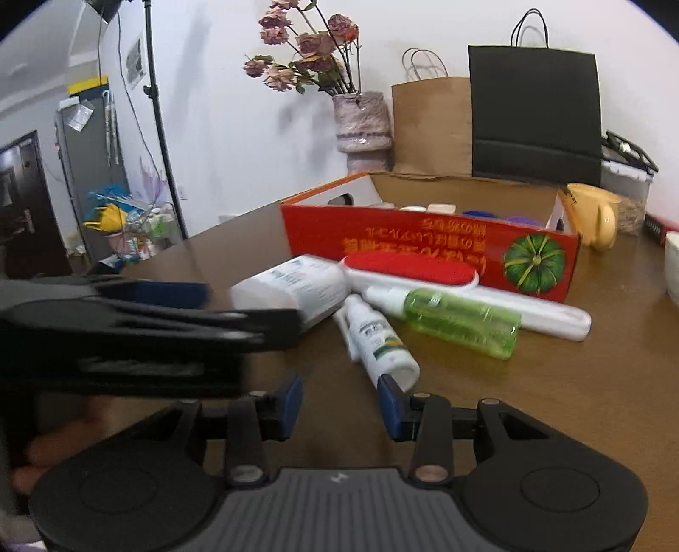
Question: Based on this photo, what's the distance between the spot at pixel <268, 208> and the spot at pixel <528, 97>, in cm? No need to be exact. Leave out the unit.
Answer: 58

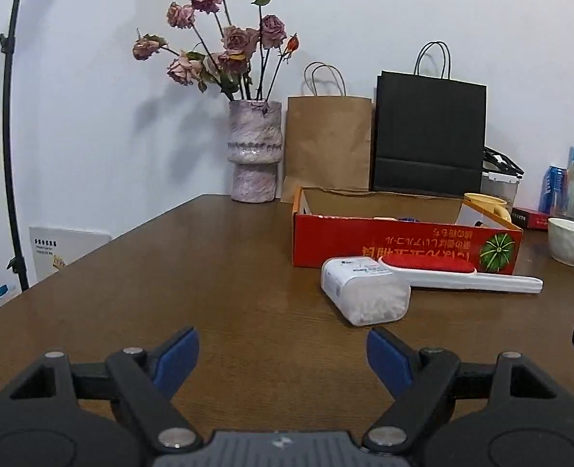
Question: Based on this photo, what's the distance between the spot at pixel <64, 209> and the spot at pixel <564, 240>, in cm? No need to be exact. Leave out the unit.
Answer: 137

